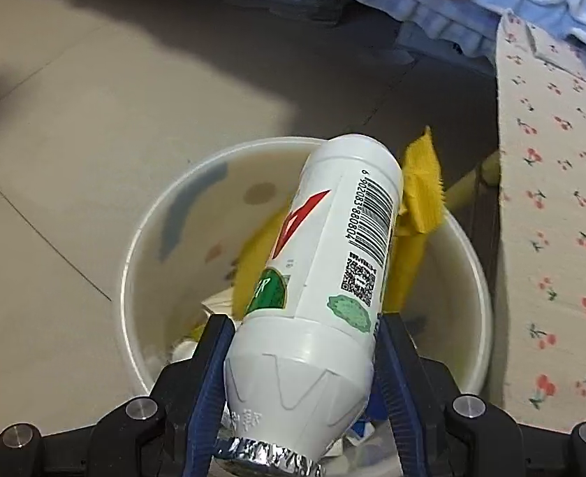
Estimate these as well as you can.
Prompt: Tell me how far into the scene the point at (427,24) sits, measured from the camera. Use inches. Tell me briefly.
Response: 19.9 inches, roughly.

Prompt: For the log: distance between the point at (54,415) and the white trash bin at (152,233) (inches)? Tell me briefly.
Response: Best guess: 14.9 inches.

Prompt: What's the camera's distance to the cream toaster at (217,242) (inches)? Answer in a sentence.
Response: I don't see any cream toaster in this image.

